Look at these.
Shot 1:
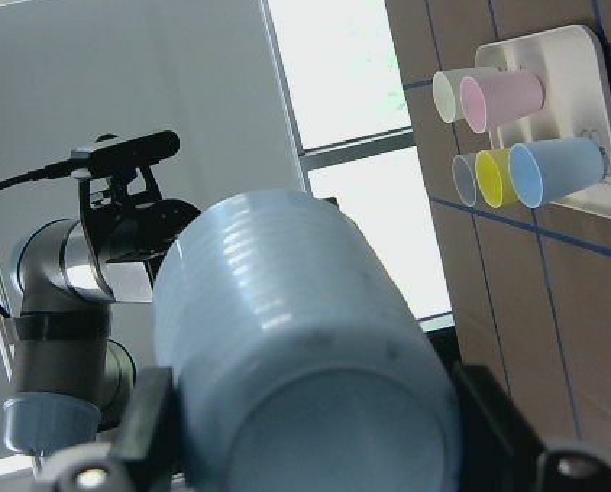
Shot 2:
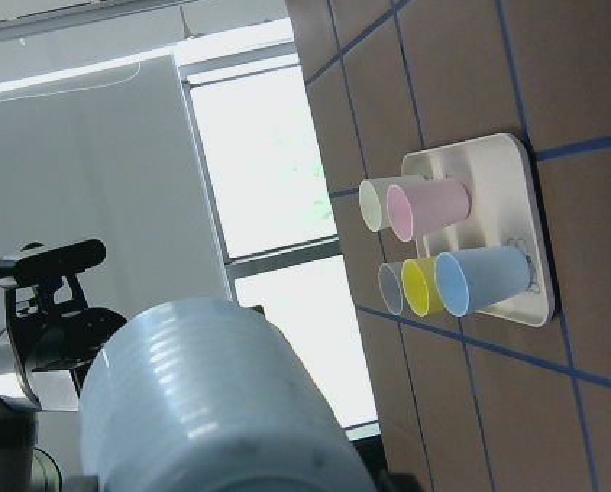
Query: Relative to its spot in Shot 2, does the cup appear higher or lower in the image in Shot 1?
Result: higher
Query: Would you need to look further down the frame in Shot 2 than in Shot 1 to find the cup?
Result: yes
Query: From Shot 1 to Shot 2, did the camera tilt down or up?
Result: up
